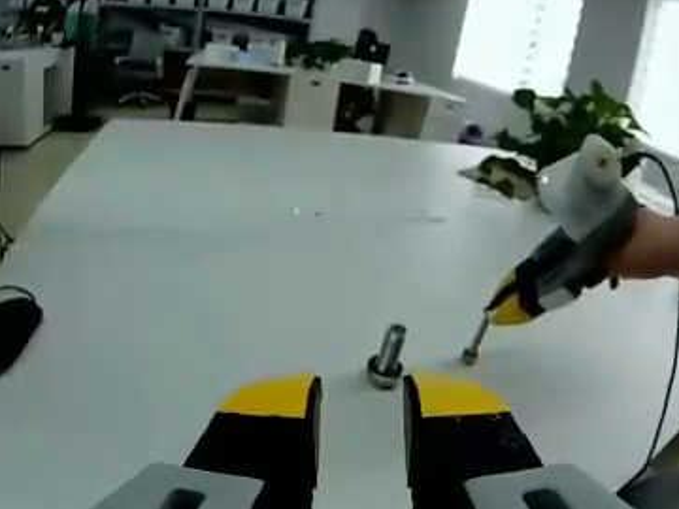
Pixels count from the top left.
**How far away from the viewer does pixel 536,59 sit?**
296.6 centimeters

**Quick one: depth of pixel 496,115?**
355.5 centimeters

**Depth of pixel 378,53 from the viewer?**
367.8 centimeters

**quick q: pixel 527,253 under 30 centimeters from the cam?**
no

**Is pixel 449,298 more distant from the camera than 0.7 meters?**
no

